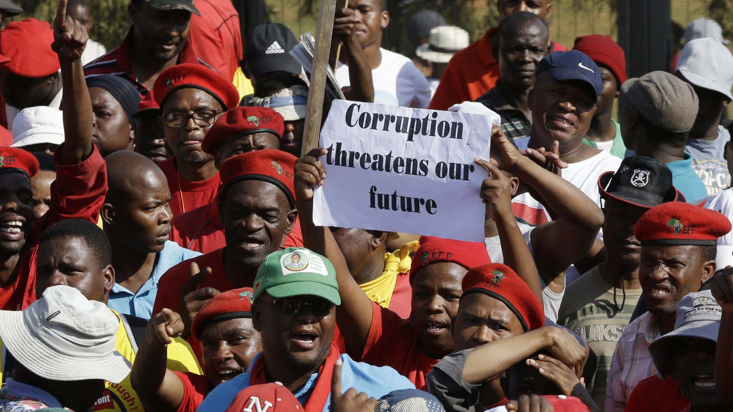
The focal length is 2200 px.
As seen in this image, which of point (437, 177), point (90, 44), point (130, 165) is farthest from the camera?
point (90, 44)

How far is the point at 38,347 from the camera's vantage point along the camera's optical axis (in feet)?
27.2

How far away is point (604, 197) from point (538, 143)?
6.06 feet

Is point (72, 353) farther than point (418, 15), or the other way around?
point (418, 15)

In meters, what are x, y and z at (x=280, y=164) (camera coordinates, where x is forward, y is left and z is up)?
(11.89, 0.46, 0.23)

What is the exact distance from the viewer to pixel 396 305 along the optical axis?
12.0 metres

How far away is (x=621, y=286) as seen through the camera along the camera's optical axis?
1149cm

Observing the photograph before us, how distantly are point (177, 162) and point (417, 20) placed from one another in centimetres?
525

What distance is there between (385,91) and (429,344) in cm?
705

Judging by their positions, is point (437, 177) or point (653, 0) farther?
point (653, 0)

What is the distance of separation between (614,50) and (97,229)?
21.0 feet

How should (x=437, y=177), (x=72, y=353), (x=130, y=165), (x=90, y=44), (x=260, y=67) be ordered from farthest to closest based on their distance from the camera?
(x=90, y=44), (x=260, y=67), (x=130, y=165), (x=437, y=177), (x=72, y=353)

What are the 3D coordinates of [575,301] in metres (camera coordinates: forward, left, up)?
(11.48, -1.09, -0.50)

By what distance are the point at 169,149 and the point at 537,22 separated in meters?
2.89

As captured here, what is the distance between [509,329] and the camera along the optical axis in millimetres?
9672

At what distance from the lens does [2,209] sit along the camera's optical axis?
37.5ft

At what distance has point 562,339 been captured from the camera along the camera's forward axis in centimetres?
938

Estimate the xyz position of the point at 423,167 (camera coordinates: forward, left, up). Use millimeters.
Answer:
(10133, -262, 176)

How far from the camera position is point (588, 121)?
535 inches

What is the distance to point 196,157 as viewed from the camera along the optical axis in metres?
13.9

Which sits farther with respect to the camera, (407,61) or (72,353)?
(407,61)

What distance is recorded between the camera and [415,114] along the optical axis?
10227mm

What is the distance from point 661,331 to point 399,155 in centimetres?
150
